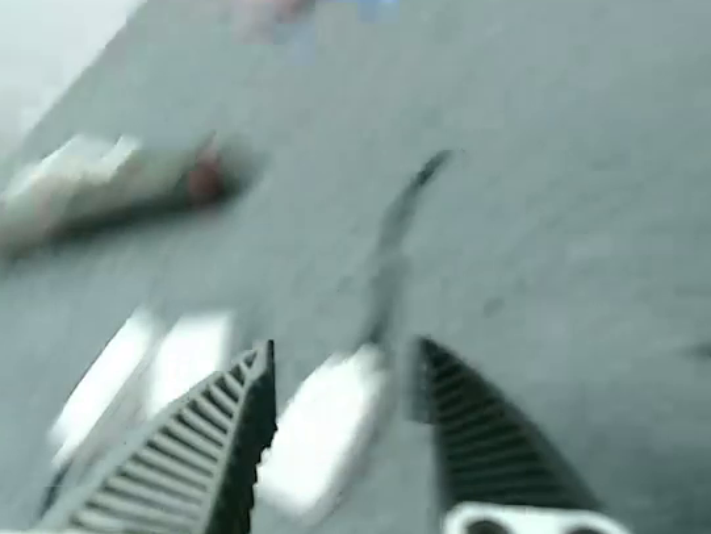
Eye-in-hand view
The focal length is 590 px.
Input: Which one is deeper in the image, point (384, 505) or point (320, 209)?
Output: Point (320, 209).
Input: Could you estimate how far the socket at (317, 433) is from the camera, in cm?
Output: 22.7 centimeters.
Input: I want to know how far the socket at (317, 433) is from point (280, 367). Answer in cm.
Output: 5.2 centimeters.
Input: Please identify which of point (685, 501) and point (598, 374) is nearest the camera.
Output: Point (685, 501).
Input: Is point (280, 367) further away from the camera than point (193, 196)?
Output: No.
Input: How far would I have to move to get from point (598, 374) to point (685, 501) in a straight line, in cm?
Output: 5.1 centimeters.
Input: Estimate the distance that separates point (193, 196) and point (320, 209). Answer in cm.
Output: 7.1 centimeters.
